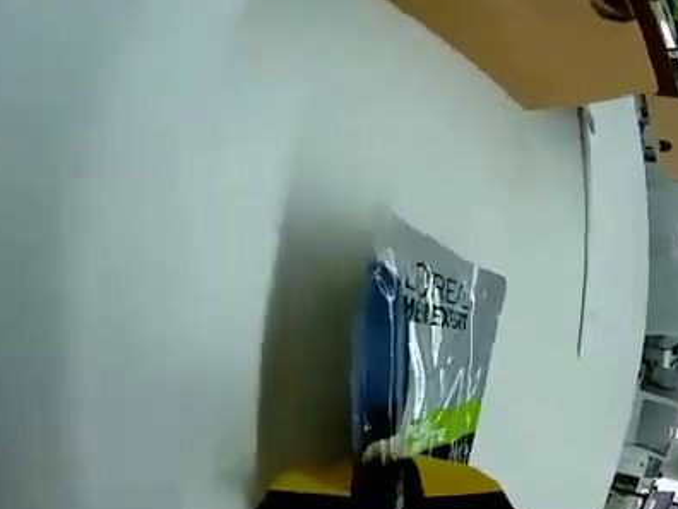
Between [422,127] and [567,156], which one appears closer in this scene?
[422,127]

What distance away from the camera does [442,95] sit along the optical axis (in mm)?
150

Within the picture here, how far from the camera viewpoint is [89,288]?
2.88 inches

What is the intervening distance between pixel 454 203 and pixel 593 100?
12.3 cm

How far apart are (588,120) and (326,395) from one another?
14.47 inches

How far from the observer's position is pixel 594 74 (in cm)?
14.0

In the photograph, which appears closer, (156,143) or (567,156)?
(156,143)

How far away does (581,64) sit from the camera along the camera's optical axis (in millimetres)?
137

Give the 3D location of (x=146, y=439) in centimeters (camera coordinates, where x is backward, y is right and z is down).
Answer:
(-7.8, -5.3, 4.7)

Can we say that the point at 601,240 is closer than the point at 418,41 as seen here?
No

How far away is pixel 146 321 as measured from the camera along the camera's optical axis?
81 millimetres

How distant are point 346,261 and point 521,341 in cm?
13.3

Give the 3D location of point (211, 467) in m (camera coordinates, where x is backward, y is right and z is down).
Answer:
(-0.087, -0.038, 0.060)

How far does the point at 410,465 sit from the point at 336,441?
0.031m

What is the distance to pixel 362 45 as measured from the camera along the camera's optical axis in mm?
123

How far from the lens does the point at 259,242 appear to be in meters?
0.101

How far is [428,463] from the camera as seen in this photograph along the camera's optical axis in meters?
0.088

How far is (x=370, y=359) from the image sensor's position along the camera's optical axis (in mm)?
90

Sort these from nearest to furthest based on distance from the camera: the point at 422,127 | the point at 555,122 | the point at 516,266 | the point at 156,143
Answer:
the point at 156,143 → the point at 422,127 → the point at 516,266 → the point at 555,122

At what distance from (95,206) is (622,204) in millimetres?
534

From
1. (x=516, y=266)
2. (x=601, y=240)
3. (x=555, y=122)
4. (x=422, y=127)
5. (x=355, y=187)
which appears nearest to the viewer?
(x=355, y=187)

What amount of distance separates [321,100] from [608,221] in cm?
36.3

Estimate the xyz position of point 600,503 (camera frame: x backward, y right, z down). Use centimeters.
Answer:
(-46.2, 53.1, 49.6)
